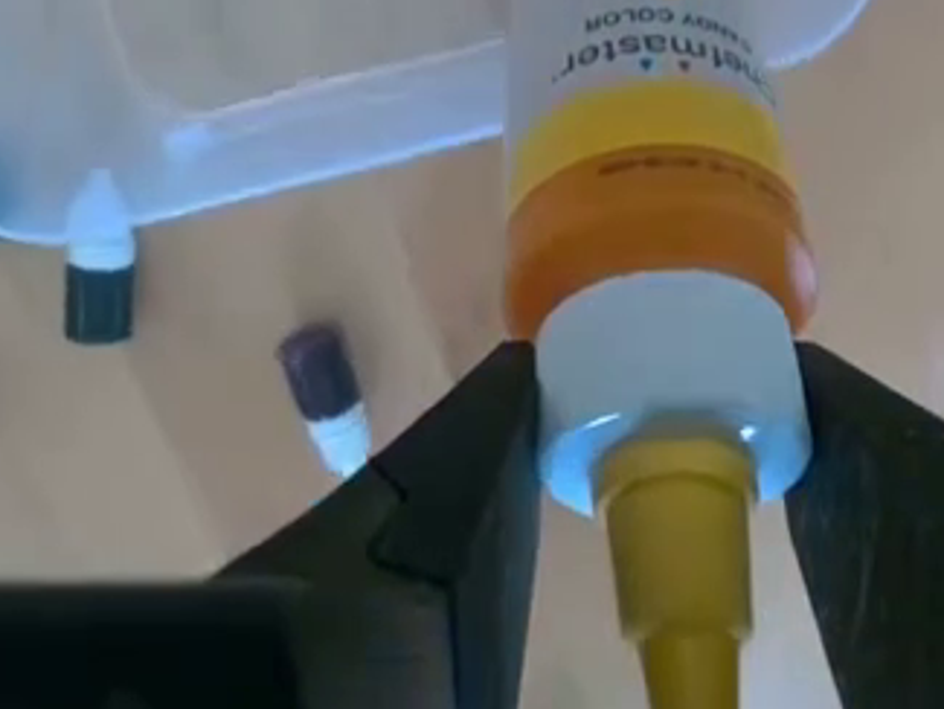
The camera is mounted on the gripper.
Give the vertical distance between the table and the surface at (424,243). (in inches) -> It's 0.0 inches up.
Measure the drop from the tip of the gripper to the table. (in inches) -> The tips are 6.5 inches up.
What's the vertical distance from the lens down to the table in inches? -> The camera is at 10.4 inches.
